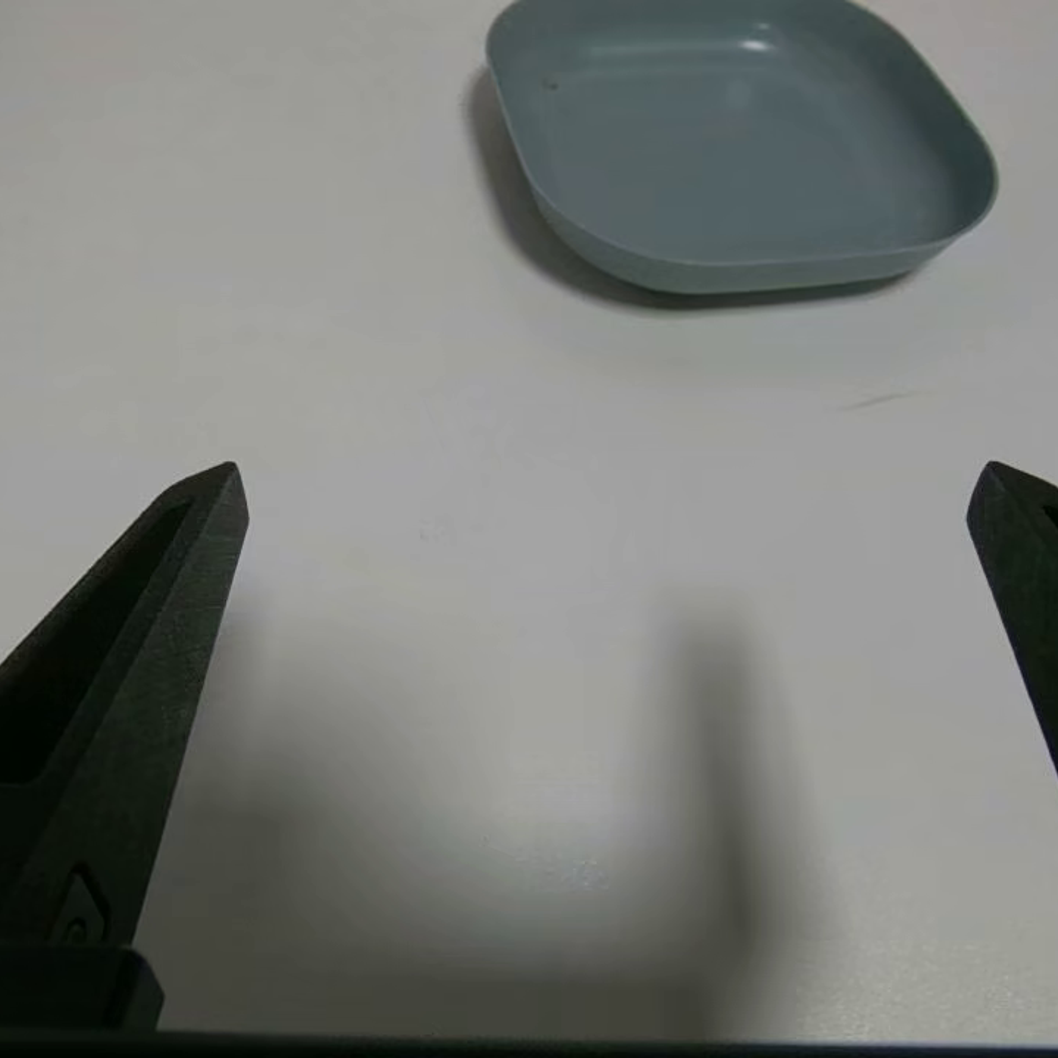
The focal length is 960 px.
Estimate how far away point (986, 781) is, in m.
0.188
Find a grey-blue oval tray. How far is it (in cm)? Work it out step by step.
Position in the image: (753, 149)
Edge pixels: (516, 146), (986, 146)
Size in the image = 986 - 516 = 470 px
Actual size ≈ 13.6 cm
Depth = focal length × actual size / size in the image = 960 × 13.6 / 470 = 27.8 cm
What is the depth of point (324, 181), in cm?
27.3
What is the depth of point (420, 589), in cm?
20.2
